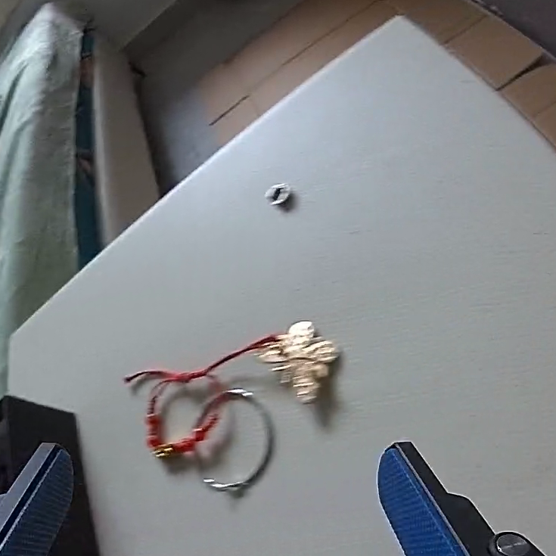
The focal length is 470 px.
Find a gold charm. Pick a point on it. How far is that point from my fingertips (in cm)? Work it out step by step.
Where the fingertips would meet: at (225, 457), depth ~ 12.9 cm
Gold charm: at (301, 357), depth ~ 21.8 cm
Ahead = object depth - fingertip depth = 21.8 - 12.9 = 8.9 cm
Right of the fingertips ~ 3.7 cm
Down from the fingertips ~ -2.3 cm
Straight-line distance = sqrt(ahead**2 + right**2 + down**2) = sqrt(8.9**2 + 3.7**2 + (-2.3)**2) = 9.9 cm
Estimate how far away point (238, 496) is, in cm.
21.8
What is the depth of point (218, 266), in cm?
27.6
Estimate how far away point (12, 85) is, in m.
0.90
